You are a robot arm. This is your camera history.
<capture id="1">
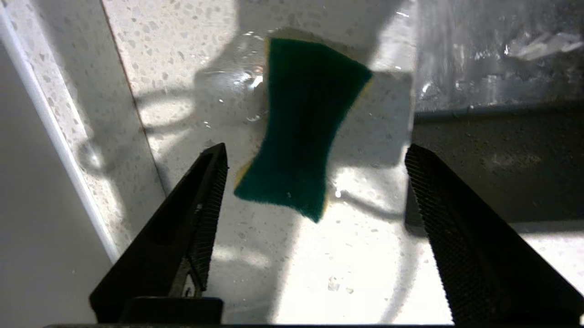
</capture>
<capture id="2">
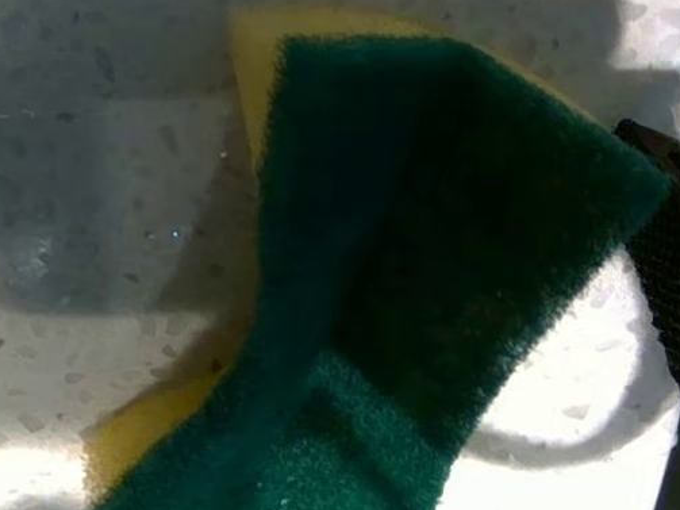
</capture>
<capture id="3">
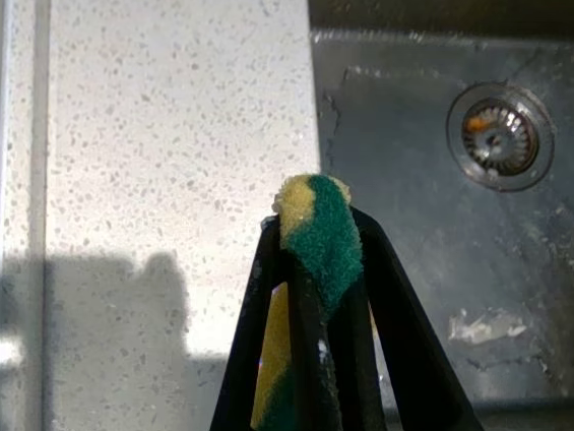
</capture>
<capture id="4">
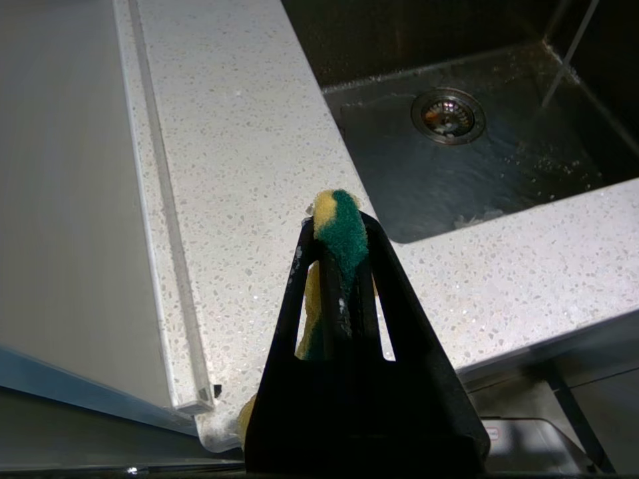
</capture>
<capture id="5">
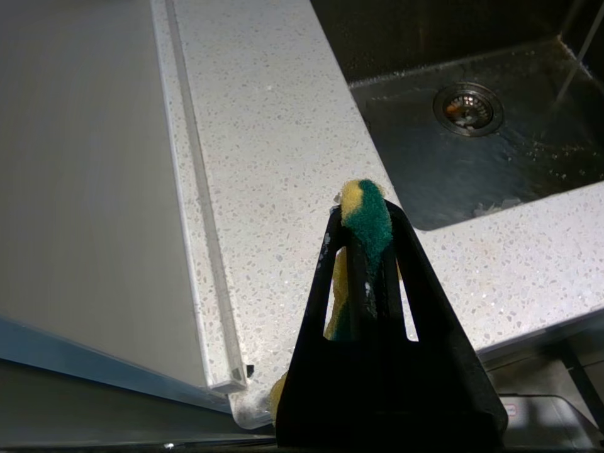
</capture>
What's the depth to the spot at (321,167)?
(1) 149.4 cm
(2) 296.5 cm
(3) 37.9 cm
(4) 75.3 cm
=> 3
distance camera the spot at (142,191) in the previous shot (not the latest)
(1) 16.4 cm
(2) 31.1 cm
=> 2
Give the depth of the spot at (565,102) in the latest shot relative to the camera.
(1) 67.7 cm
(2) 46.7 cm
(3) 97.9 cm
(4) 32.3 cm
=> 1
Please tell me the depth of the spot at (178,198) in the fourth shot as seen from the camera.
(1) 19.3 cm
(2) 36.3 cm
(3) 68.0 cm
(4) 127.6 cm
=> 2
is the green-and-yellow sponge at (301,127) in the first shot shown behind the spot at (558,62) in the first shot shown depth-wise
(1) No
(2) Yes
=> 1
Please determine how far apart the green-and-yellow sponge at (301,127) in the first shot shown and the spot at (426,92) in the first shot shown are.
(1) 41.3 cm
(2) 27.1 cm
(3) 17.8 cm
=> 2
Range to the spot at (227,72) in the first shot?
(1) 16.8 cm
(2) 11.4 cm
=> 1
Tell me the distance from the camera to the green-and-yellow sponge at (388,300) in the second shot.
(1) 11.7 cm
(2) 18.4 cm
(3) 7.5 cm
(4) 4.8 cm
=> 1
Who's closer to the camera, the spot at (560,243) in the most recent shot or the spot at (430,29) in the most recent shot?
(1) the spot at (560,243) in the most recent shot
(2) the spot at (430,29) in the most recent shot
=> 1
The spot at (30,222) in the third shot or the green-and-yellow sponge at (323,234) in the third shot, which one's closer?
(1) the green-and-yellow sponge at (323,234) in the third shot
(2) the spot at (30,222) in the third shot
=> 1
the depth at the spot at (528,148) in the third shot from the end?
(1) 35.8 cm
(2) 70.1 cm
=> 2
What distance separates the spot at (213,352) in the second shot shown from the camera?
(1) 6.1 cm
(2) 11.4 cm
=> 2
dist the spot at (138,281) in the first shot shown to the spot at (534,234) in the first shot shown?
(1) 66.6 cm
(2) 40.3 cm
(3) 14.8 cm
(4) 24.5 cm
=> 4
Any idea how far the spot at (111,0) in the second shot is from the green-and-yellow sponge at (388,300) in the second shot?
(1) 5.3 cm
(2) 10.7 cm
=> 1
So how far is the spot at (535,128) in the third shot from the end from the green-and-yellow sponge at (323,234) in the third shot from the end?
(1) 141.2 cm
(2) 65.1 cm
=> 2
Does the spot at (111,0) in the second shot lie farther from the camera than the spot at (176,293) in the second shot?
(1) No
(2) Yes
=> 1
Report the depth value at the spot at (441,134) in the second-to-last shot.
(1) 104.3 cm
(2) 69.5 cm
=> 2
